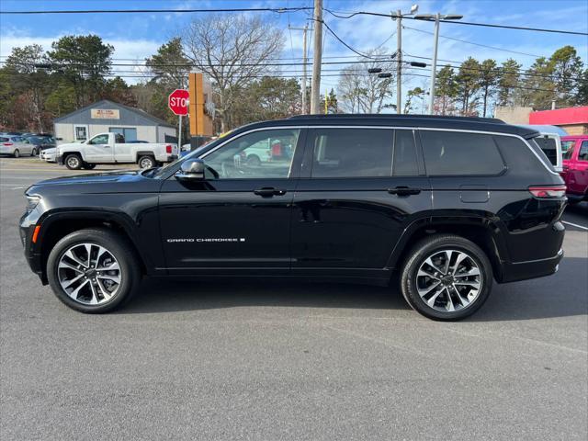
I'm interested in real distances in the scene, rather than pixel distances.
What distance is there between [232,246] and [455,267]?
213cm

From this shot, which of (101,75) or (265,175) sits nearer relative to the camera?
(265,175)

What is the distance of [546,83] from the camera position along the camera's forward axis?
56.1 meters

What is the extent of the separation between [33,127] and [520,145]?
78834 millimetres

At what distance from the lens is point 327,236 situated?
3.69 m

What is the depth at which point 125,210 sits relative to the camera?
143 inches

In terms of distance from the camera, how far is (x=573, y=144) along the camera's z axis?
33.8 ft

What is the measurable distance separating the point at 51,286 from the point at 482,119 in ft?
14.9

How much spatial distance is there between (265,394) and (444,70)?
68520mm

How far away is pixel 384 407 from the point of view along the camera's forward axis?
254 cm

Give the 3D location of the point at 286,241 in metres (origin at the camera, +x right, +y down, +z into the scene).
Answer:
(-0.07, 0.19, 3.70)

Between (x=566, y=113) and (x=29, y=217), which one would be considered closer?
(x=29, y=217)

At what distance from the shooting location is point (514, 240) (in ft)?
12.2

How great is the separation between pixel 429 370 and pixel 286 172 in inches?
81.1

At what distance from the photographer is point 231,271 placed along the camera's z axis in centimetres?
377

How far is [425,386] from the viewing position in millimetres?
2777

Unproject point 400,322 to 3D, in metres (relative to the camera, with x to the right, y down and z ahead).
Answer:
(1.02, 0.98, 3.79)

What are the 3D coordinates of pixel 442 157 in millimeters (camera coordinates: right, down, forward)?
(1406, -596, 3729)

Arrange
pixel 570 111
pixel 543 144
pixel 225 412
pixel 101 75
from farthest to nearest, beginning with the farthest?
pixel 101 75
pixel 570 111
pixel 543 144
pixel 225 412

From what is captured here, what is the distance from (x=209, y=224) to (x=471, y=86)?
226ft

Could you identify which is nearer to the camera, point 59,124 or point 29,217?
point 29,217

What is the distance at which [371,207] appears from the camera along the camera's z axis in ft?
11.9

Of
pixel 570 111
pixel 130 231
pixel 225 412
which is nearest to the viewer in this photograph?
pixel 225 412
